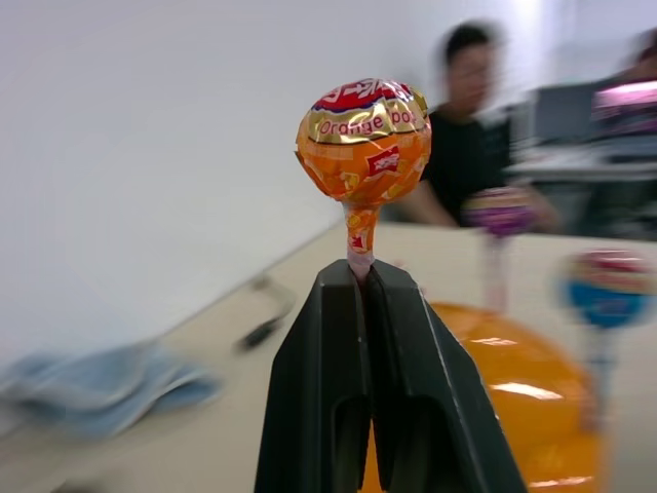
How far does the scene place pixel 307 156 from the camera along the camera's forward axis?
3.52 inches

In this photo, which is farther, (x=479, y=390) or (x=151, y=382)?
(x=151, y=382)

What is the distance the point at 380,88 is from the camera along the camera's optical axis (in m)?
0.09

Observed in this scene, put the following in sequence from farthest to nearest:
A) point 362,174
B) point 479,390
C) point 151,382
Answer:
point 151,382 > point 362,174 > point 479,390

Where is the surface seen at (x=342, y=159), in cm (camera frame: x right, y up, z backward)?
(0.3, 1.8, -8.4)

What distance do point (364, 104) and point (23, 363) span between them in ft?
1.89

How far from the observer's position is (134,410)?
1.541ft

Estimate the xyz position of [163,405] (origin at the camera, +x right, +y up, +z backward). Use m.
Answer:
(-0.199, -0.189, -0.480)

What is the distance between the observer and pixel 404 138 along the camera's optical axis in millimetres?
84

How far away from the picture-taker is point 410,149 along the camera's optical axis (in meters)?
0.09

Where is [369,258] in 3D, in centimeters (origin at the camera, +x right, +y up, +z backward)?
(0.9, -0.2, -9.4)

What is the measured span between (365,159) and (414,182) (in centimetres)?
1.4

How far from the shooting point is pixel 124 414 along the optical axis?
0.47 metres

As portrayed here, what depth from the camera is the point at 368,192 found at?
87 mm

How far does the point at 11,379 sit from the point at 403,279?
0.61 m

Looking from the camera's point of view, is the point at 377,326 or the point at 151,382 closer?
the point at 377,326

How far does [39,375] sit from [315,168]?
1.860 feet

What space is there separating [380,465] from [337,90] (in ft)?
0.26

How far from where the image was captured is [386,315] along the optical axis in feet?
0.23

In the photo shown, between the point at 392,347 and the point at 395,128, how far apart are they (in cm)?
4.5

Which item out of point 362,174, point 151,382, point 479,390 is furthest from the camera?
point 151,382

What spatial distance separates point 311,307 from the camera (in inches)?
2.97
